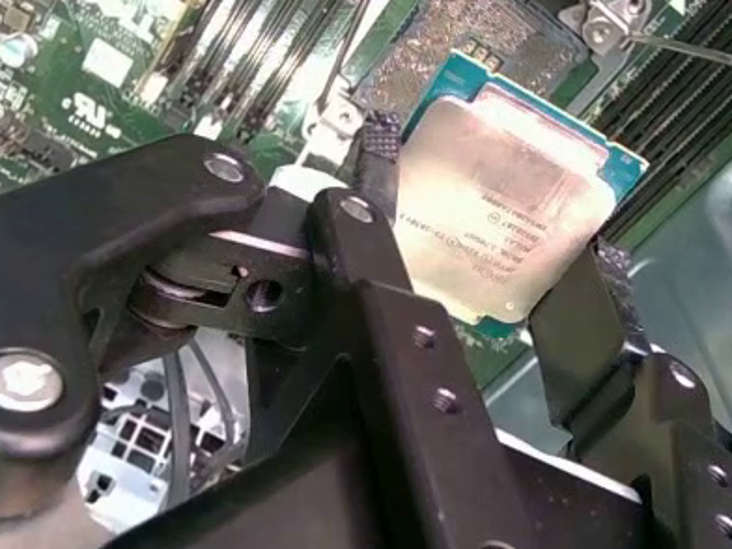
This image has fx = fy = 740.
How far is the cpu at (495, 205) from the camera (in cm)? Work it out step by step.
Real size ≈ 4.1 cm
Opposite edges: (399, 149), (576, 253)
Size in the image = √((576 - 399)² + (253 - 149)²) = 205 px
Distance from the camera = focal length · real size / size in the image = 740 · 4.1 / 205 = 14.8 cm
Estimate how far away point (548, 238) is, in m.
0.15
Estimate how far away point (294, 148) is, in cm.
25.3
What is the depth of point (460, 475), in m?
0.07
